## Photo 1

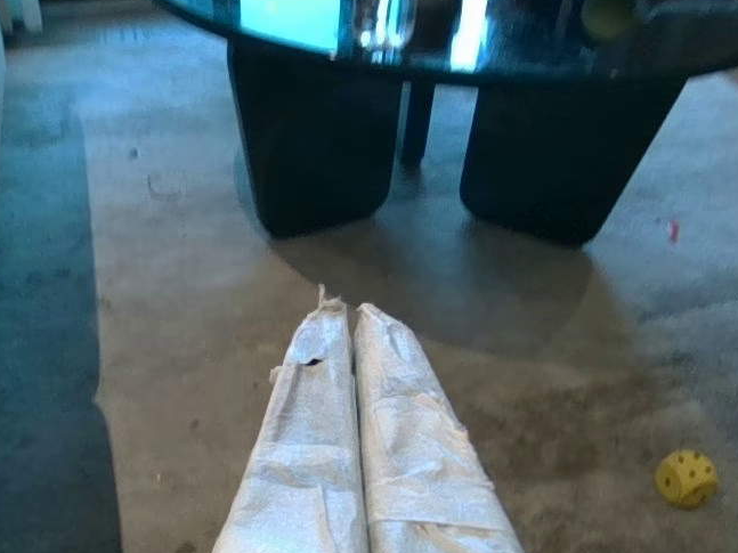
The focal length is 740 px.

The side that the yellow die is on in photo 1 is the right.
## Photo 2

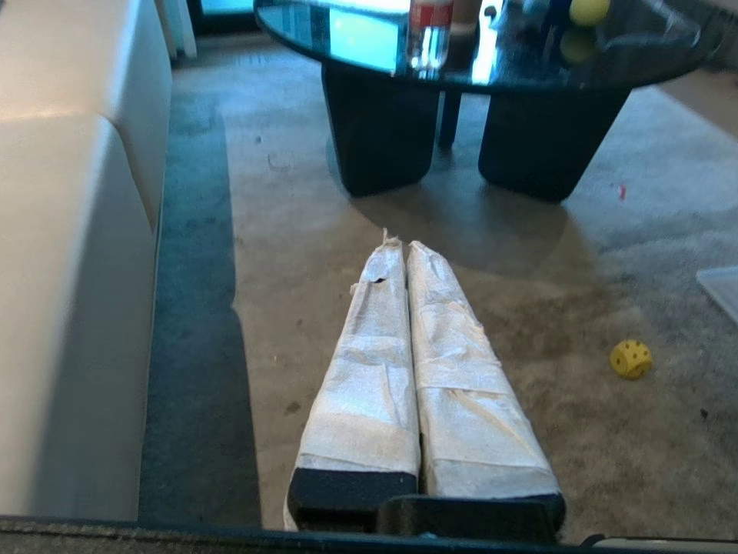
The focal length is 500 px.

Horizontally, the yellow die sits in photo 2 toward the right.
